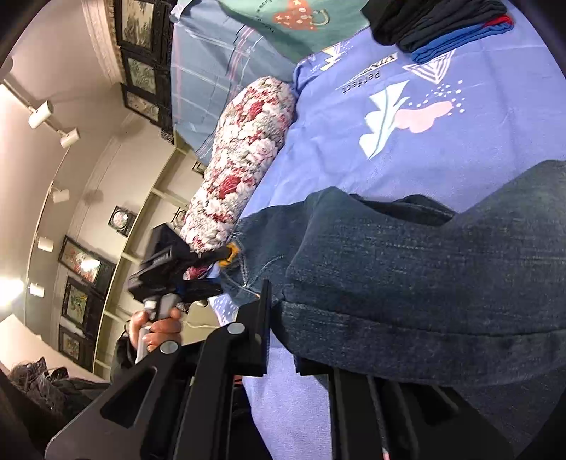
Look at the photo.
Query: Are the camera and the spot at (231, 214) separated by more than 400 millimetres?
Result: Yes.
Query: Are the camera and the spot at (273, 406) separated by more than 300 millimetres?
Result: No.
Query: Are the camera and the spot at (386, 172) separated by more than 400 millimetres?
Result: No.
Query: Are the camera and the spot at (321, 94) separated by more than 910 millimetres?
Result: No.
